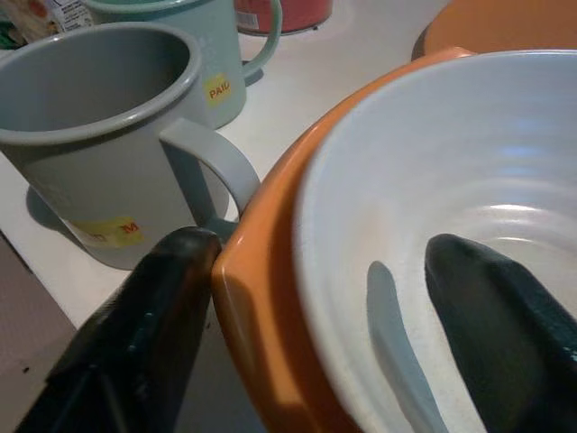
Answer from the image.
> How far are the point at 453,113 and the point at 560,67 from each other (cm)?
3.8 centimeters
> How far are the point at 438,420 and the point at 525,224 from each other (cm)?
8.7 centimeters
> How far are the point at 520,121 and the point at 224,316 from each other (cm)?
12.7 centimeters
> Estimate depth: the point at 453,113. Measure in cm.
13.2 centimeters
> Estimate the distance between the camera and the point at 525,224. Measure in cm.
14.2 centimeters
> In terms of distance to the camera, which is greater: the point at 278,25 or the point at 224,316?
The point at 278,25
